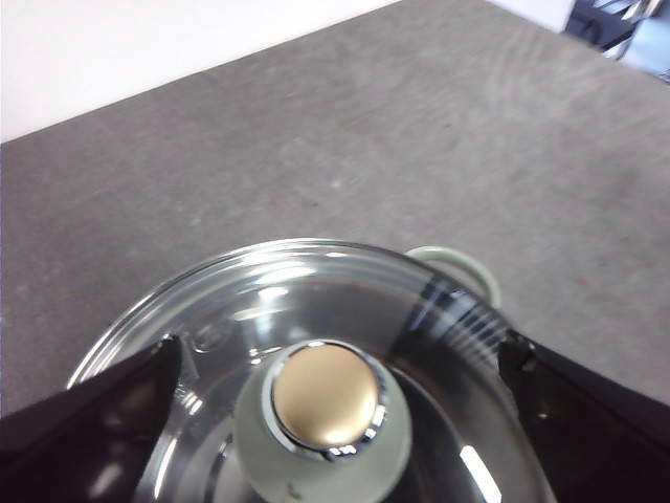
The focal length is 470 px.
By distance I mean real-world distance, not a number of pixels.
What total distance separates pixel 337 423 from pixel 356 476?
2.5 cm

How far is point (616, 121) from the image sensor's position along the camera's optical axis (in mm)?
632

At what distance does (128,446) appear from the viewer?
4.07 inches

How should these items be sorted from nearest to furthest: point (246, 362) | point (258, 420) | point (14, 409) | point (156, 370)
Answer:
point (156, 370)
point (258, 420)
point (246, 362)
point (14, 409)

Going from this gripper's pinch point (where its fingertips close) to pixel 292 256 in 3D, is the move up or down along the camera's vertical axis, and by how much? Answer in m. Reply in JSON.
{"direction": "up", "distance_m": 0.025}

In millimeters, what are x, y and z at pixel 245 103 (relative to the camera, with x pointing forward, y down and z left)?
(606, -190, 124)

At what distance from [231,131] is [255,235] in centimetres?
16.8

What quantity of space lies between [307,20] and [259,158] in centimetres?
30.2

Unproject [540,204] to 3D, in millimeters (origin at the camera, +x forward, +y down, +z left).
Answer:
(522, -52, -216)

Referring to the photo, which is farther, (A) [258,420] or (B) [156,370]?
(A) [258,420]

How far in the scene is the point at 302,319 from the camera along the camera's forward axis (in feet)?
0.936

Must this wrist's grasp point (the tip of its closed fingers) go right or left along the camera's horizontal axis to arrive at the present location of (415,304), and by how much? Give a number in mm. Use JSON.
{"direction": "right", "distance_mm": 43}

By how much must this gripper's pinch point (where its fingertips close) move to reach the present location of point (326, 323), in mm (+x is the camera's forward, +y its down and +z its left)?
(155, 16, 10)

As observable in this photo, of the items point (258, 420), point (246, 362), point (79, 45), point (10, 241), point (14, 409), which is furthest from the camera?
point (79, 45)

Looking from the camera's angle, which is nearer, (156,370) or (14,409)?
(156,370)

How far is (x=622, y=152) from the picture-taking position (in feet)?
1.934

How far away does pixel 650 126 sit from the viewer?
2.067ft

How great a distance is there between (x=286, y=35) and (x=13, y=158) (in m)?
0.400

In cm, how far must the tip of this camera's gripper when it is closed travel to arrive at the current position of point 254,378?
7.6

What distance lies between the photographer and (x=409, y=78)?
2.185ft

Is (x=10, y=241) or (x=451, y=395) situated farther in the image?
(x=10, y=241)

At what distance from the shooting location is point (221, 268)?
10.54 inches

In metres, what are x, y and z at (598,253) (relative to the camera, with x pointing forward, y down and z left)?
(0.483, 0.001, -0.258)

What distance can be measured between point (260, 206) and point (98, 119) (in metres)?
0.242

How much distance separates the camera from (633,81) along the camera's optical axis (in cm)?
69.9

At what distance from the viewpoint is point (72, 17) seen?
19.58 inches

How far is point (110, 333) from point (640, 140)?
64.1cm
